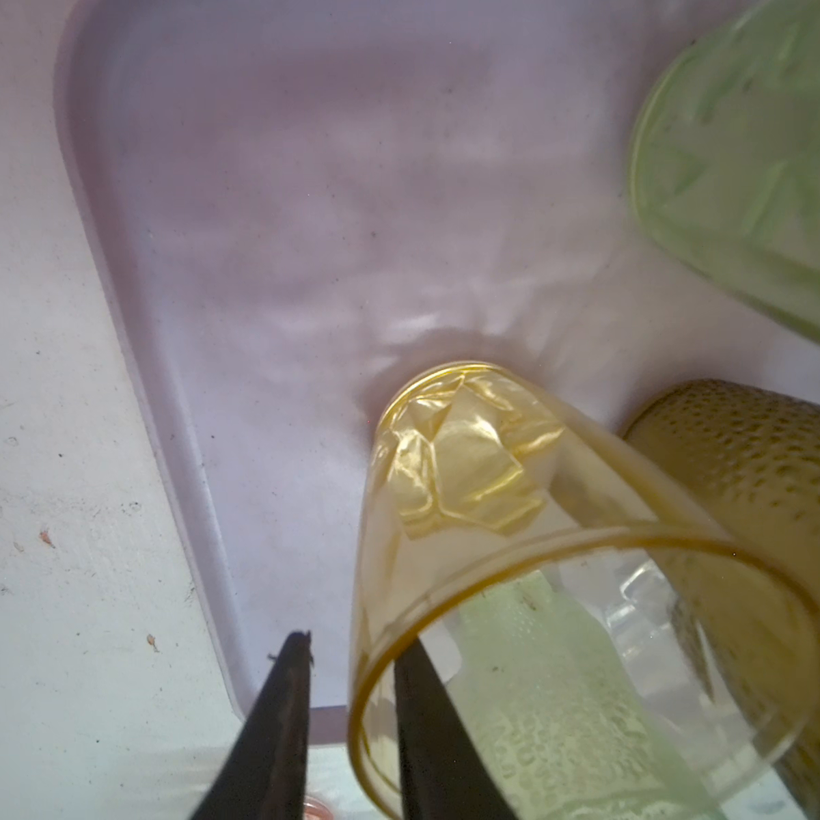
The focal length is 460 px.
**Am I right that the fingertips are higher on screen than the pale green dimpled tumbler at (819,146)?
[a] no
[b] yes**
a

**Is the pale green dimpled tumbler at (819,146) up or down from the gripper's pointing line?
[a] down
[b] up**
b

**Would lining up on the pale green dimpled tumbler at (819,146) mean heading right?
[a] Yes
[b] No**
a

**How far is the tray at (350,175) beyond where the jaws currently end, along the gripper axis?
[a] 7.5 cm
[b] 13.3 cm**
a

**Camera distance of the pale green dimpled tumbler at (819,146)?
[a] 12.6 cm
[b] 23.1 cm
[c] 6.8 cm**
c

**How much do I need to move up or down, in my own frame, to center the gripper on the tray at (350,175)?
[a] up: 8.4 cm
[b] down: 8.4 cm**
a

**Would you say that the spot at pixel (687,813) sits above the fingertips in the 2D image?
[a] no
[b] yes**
a

